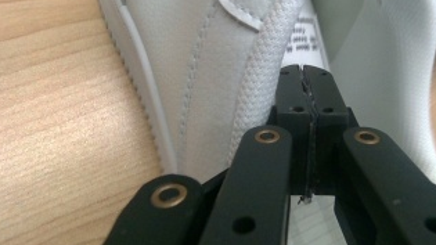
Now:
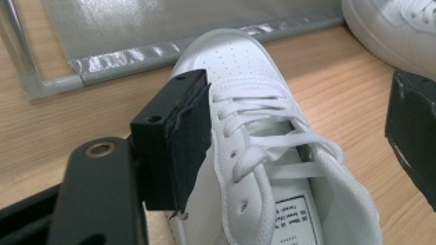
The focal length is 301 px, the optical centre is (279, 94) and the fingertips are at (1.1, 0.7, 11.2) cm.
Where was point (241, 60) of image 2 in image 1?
out of view
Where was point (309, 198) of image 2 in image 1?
[318, 28]
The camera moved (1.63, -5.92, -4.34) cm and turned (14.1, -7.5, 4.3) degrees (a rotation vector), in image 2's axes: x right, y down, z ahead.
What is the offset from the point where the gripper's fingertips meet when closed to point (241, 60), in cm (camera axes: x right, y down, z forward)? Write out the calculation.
In image 1: out of view, so can't triangulate
Depth ≈ 22.5 cm
Right of the camera = (x - centre x) · depth / focal length = (241 - 279) · 22.5 / 301 = -2.8 cm
Down from the camera = (y - centre y) · depth / focal length = (60 - 94) · 22.5 / 301 = -2.5 cm
From the fingertips = (right, down, depth) - fingertips = (-2.8, -2.5, 22.5) - (1.1, 0.7, 11.2) = (-3.9, -3.2, 11.3) cm
If I closed now, would that point be between the fingertips? no
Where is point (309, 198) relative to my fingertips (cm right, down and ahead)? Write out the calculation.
In image 1: (318, 28)
Lens distortion: small
With the camera's turn undone = (318, 28) rotated by (-14.1, 7.5, -4.3) degrees = (355, 98)
Shift in y = 98 - 198 = -100 px
Pixels from centre = 98 - 94 = 4 px
Depth = (focal length · move down - pixels from centre · move ahead) / shift = (301 · (-5.92) - 4 · (-4.34)) / (-100) = (-1781.92 - (-17.36)) / (-100) = -1764.56 / (-100) = 17.6 cm
Right of the camera = (x - centre x) · depth / focal length = (309 - 279) · 17.6 / 301 = 1.8 cm
Down from the camera = (y - centre y) · depth / focal length = (198 - 94) · 17.6 / 301 = 6.1 cm
From the fingertips = (right, down, depth) - fingertips = (1.8, 6.1, 17.6) - (1.1, 0.7, 11.2) = (0.7, 5.4, 6.4) cm
If I closed now, would that point be between the fingertips? no
